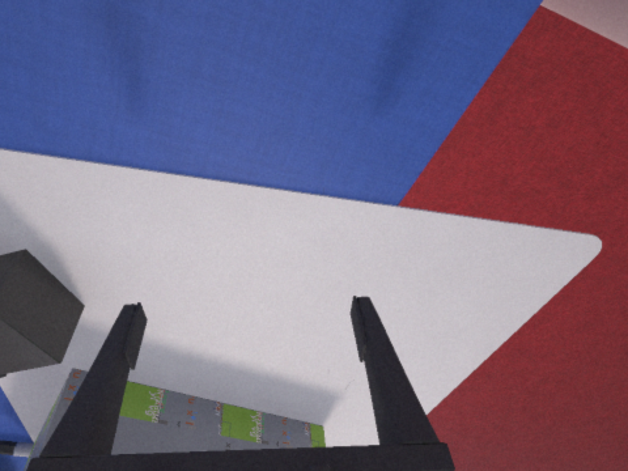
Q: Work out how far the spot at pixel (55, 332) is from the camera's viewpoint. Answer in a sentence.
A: The estimated depth of the spot at pixel (55, 332) from the camera is 15.7 centimeters.
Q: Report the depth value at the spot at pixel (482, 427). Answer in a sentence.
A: The z-distance from the camera to the spot at pixel (482, 427) is 214.4 centimeters.
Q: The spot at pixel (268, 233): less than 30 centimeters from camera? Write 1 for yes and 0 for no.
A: 1
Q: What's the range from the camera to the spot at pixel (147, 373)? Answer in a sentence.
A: Measured from the camera, the spot at pixel (147, 373) is 22.7 centimeters away.
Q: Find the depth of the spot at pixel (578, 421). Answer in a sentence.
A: Looking through the camera, the spot at pixel (578, 421) is about 217.5 centimeters away.
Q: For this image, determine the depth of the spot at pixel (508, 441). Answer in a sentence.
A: In camera coordinates, the spot at pixel (508, 441) has a depth of 231.7 centimeters.
